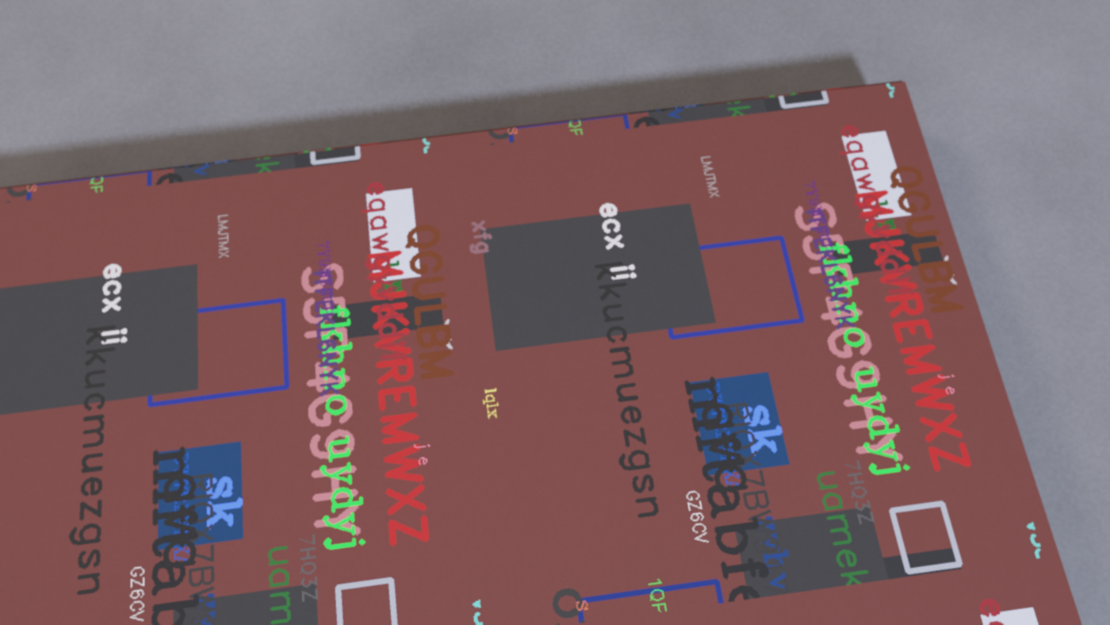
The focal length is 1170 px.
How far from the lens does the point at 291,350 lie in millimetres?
189

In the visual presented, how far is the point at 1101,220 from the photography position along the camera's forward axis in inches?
8.49

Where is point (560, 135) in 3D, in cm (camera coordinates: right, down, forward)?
(0.1, -3.1, 20.7)

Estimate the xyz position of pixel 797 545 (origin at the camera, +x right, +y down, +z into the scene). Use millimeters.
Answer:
(36, 35, 175)

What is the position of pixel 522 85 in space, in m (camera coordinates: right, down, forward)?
(-0.006, -0.045, 0.229)

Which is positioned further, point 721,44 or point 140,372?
point 721,44

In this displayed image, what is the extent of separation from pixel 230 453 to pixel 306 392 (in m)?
0.015

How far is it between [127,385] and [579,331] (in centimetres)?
7.3

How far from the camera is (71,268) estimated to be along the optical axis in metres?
0.196

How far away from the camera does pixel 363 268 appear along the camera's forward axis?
0.196 m

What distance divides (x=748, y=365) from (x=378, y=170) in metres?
0.072

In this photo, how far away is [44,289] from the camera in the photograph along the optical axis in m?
0.194

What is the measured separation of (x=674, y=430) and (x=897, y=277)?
4.7 centimetres

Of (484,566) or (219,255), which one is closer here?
(484,566)

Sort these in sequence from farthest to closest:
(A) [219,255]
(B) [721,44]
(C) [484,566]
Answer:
1. (B) [721,44]
2. (A) [219,255]
3. (C) [484,566]

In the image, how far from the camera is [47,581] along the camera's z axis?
0.174 metres

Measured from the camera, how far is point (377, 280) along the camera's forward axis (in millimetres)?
195

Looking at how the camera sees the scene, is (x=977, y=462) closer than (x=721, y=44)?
Yes

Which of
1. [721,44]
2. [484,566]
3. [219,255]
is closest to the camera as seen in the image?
[484,566]

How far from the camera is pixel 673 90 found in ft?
0.750

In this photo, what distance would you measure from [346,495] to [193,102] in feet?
0.305

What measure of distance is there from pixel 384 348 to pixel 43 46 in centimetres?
10.5

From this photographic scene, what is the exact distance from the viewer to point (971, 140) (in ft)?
0.732
